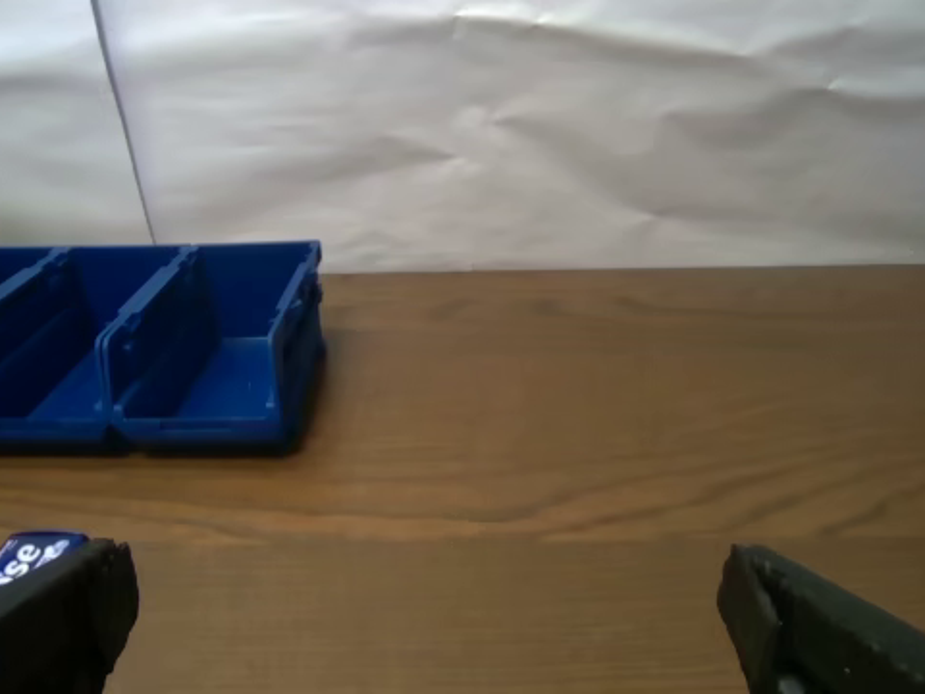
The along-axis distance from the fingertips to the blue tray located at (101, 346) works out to 9.1 inches.
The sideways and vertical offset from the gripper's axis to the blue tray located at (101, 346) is 7.4 inches left and 3.5 inches down.
